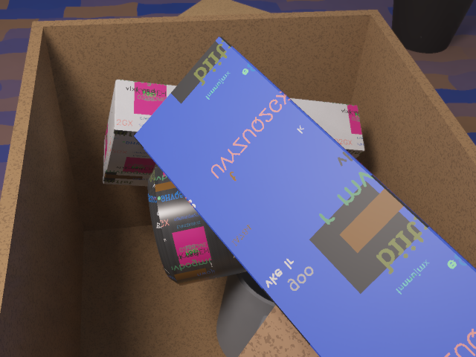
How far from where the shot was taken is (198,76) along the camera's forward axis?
0.290 m

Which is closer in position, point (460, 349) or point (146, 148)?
point (460, 349)

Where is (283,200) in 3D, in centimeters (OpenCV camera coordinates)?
(2.0, 1.0, 25.7)

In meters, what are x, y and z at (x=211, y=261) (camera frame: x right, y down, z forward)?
(-0.016, 0.052, 0.359)

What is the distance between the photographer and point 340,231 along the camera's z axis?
0.243m

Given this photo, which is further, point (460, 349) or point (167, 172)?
point (167, 172)

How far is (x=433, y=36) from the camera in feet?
2.679

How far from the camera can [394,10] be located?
32.92 inches

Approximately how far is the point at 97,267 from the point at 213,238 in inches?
8.33

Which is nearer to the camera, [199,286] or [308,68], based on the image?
[308,68]

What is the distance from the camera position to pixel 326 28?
1.468 ft

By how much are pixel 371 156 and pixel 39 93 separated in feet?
0.845

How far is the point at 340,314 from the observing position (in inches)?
9.29

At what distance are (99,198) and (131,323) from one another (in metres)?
0.119

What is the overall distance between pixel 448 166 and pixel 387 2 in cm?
67.9

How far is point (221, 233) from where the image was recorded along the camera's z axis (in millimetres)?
267

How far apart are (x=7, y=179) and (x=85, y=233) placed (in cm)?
26.7

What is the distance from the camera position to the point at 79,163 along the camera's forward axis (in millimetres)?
497

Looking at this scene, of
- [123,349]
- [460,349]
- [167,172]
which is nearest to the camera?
[460,349]

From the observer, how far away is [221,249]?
13.97 inches

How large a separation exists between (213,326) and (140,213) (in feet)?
0.439

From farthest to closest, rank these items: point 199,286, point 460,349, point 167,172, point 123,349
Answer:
point 199,286 → point 123,349 → point 167,172 → point 460,349

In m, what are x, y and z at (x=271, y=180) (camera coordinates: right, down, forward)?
(0.015, 0.001, 0.261)
